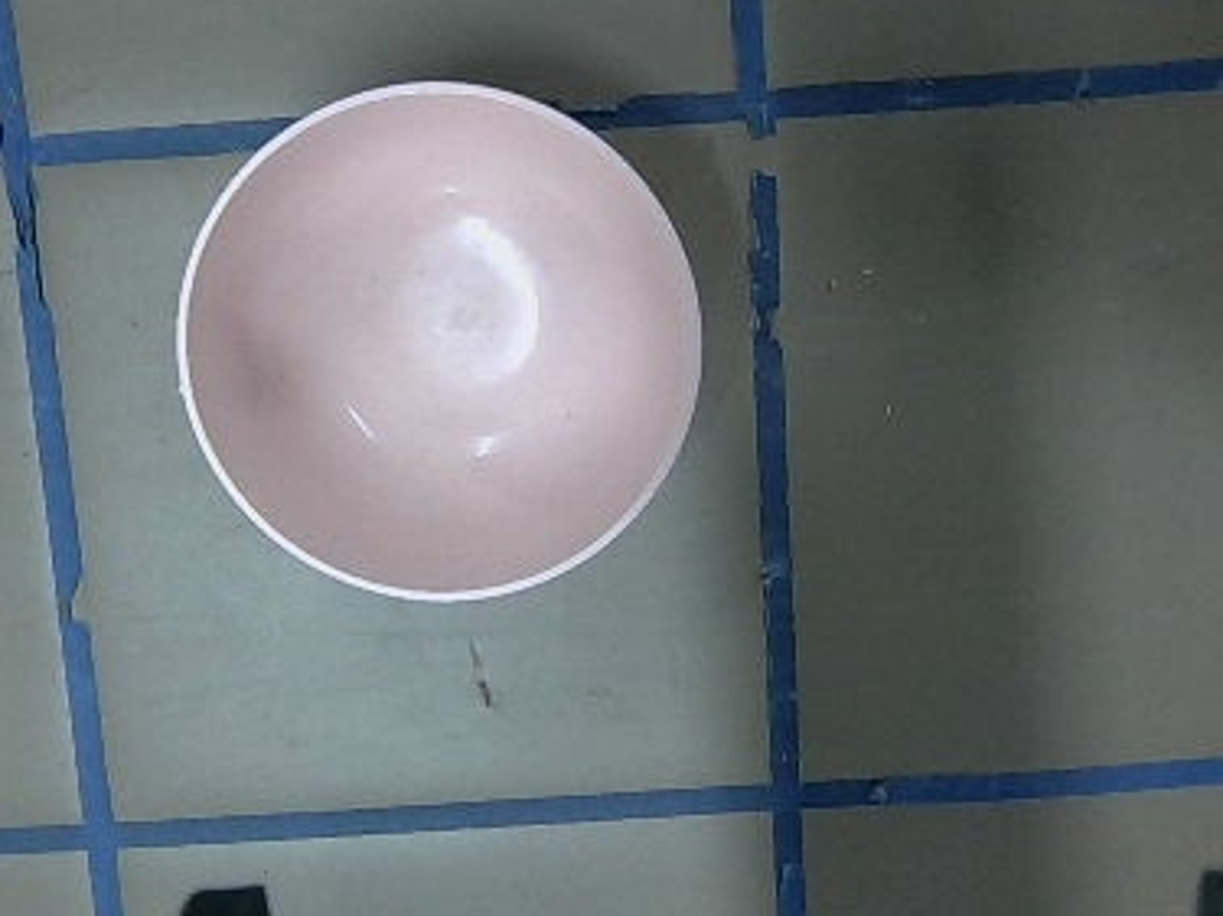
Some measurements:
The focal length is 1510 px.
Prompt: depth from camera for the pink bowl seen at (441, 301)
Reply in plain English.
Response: Relative to the camera, the pink bowl seen at (441, 301) sits at a depth of 0.487m.

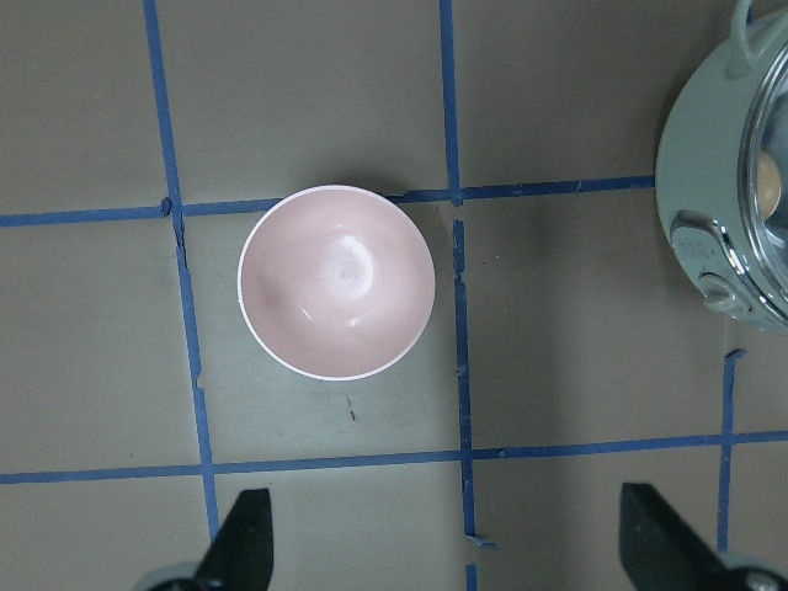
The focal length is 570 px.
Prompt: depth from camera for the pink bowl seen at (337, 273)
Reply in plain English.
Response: Relative to the camera, the pink bowl seen at (337, 273) sits at a depth of 0.488m.

